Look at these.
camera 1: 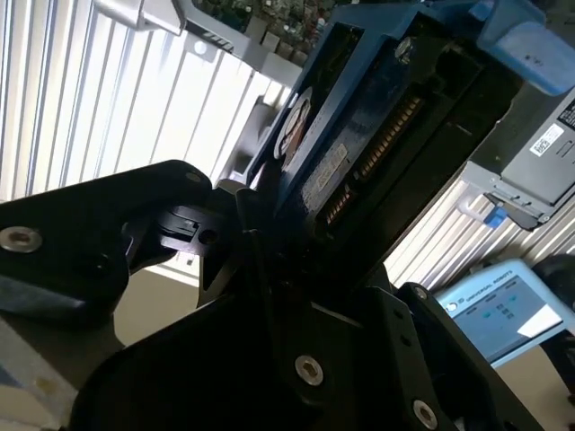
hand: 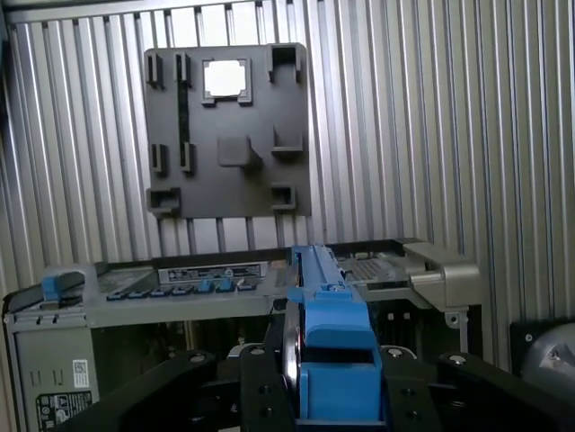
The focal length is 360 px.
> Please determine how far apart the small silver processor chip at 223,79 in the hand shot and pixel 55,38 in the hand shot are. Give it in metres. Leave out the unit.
0.238
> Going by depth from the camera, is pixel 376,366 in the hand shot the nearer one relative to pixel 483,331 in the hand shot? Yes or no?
yes
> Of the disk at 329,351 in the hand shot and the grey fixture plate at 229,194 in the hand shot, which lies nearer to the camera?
disk
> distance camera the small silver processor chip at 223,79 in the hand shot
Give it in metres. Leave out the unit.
0.452
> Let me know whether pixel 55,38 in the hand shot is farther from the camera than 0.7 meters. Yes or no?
no
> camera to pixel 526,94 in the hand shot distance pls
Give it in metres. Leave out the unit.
0.470
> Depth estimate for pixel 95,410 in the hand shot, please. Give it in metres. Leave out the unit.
0.083
